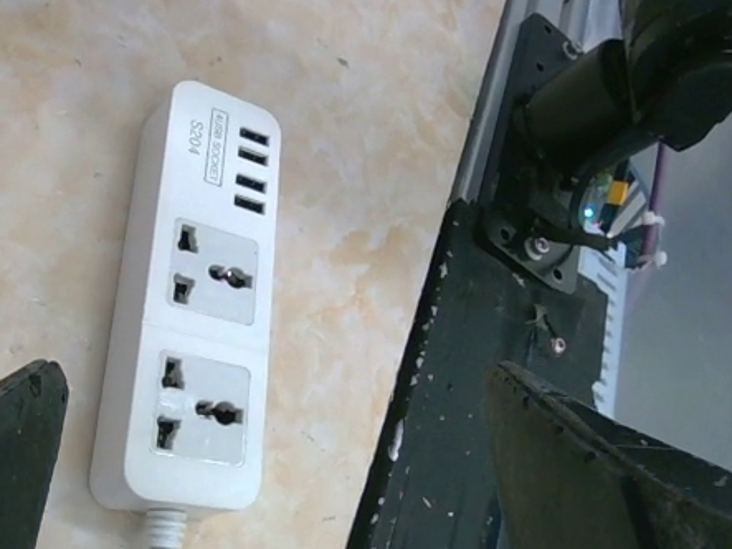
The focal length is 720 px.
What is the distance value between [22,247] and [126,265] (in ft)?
0.121

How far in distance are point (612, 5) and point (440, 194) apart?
0.296 m

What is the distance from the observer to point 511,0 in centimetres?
50.1

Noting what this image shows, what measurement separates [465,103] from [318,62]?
0.103 metres

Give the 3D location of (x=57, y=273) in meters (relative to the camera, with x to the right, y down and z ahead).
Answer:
(-0.111, 0.000, 0.243)

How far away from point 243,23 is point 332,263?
0.125 meters

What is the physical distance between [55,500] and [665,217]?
1.430ft

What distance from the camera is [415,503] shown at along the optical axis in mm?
305

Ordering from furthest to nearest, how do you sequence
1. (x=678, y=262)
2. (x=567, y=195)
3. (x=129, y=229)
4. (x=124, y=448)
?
(x=678, y=262) → (x=567, y=195) → (x=129, y=229) → (x=124, y=448)

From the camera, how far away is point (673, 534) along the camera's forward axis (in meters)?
0.083

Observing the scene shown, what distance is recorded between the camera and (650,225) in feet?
1.602

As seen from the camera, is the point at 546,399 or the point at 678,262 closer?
the point at 546,399

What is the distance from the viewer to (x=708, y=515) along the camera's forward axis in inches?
3.08

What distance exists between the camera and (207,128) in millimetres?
268

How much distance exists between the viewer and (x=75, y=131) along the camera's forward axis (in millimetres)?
266

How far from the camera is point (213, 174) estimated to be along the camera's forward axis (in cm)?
26.2

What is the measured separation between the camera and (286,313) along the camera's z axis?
300mm

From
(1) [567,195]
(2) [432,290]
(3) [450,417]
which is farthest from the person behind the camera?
(1) [567,195]

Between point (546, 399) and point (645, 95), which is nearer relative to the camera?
point (546, 399)

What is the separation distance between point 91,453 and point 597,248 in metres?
0.292

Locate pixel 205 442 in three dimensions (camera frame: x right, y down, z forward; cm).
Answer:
(-5.2, 5.4, 22.4)

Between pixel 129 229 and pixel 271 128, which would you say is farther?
pixel 271 128

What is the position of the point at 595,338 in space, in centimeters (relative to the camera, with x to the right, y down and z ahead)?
(12.5, 3.5, 41.4)
